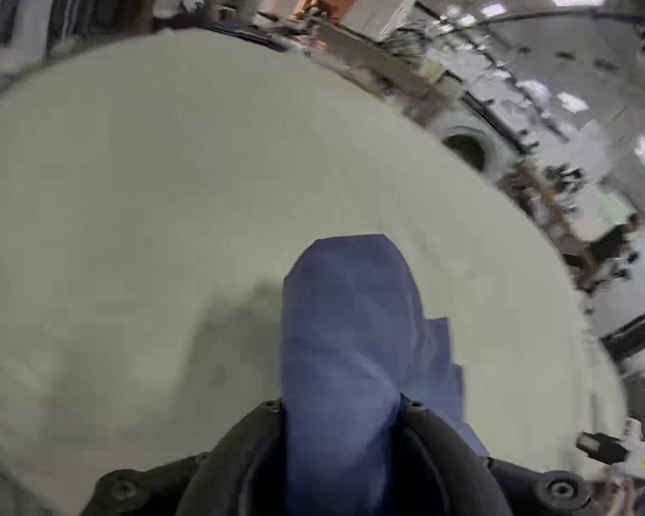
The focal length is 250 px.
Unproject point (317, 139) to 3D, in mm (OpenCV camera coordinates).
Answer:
(-10, -179, 362)

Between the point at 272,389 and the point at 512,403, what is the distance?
31.4cm

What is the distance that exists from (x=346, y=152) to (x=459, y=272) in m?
0.250

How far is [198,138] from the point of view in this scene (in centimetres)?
26.3

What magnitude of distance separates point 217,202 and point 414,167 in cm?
40.4

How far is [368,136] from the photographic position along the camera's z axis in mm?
464

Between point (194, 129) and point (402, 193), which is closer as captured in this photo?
point (194, 129)

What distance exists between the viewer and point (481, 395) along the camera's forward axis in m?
0.226

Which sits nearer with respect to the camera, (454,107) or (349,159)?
(349,159)

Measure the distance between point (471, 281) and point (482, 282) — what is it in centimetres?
3.8

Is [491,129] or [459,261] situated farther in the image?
[491,129]

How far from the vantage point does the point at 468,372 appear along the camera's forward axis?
0.774 ft

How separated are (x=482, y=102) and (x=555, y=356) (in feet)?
4.562

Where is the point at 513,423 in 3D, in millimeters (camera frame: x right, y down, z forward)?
(249, 212, 221)

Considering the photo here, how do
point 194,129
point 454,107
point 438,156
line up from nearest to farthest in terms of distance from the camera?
point 194,129 < point 438,156 < point 454,107

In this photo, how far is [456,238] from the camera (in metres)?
0.389

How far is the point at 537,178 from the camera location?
1301 mm

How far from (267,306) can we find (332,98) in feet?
1.718

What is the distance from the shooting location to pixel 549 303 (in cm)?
47.1

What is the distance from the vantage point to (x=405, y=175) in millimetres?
430

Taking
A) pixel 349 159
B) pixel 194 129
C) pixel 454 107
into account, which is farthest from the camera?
pixel 454 107

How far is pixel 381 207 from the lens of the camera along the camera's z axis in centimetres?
33.2

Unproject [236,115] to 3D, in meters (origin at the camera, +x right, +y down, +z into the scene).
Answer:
(-0.124, -0.203, 0.317)
